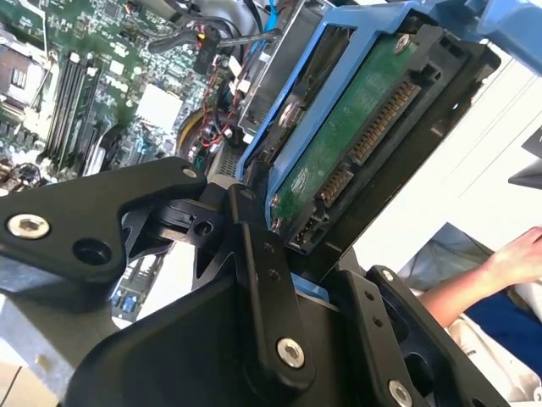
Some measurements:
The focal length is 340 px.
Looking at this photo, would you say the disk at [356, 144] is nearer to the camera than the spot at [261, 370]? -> Nope
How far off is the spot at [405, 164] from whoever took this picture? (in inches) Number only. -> 4
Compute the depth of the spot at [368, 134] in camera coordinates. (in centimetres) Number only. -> 9
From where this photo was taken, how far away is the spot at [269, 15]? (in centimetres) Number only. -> 30
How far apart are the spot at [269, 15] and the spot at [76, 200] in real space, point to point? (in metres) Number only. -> 0.28
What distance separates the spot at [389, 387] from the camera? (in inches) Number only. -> 3
